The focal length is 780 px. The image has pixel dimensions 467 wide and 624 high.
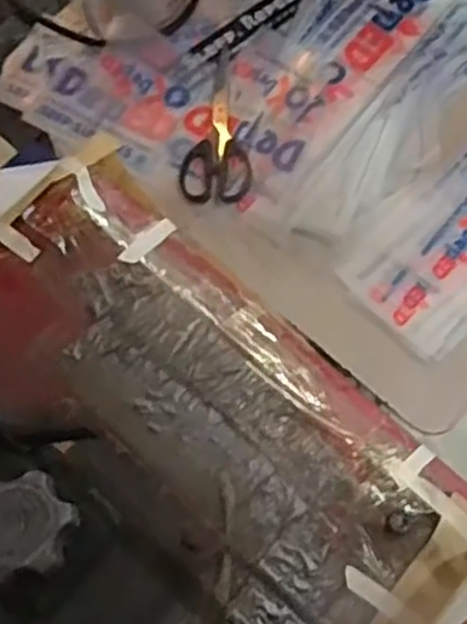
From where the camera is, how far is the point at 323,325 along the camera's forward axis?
0.671 meters

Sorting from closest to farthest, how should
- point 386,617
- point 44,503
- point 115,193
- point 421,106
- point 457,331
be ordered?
point 44,503
point 386,617
point 115,193
point 457,331
point 421,106

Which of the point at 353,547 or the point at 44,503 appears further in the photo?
the point at 353,547

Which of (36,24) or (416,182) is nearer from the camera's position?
(416,182)

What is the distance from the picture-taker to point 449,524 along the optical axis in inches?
17.90

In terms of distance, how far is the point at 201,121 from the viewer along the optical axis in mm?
756

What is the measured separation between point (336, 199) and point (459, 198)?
0.112 meters

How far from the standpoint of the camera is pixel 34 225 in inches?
20.68

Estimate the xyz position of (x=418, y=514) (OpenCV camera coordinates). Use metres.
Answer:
(0.111, 0.121, 0.450)

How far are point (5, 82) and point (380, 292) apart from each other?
409 mm

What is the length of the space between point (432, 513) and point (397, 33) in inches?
18.96

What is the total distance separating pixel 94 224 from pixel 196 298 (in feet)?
0.274

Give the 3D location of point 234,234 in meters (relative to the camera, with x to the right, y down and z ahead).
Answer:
(0.002, -0.068, 0.709)

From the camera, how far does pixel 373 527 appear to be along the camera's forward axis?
1.495 feet

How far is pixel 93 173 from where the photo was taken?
556 millimetres

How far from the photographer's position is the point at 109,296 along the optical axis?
0.505 meters

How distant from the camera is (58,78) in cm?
77.9

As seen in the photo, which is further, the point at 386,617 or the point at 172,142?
the point at 172,142

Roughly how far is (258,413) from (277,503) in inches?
2.22

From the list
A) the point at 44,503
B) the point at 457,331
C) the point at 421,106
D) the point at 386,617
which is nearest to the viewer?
the point at 44,503

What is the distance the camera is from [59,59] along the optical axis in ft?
2.570

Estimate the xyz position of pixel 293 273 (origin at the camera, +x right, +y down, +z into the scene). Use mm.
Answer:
(54, -33, 692)

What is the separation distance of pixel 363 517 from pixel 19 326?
240 mm
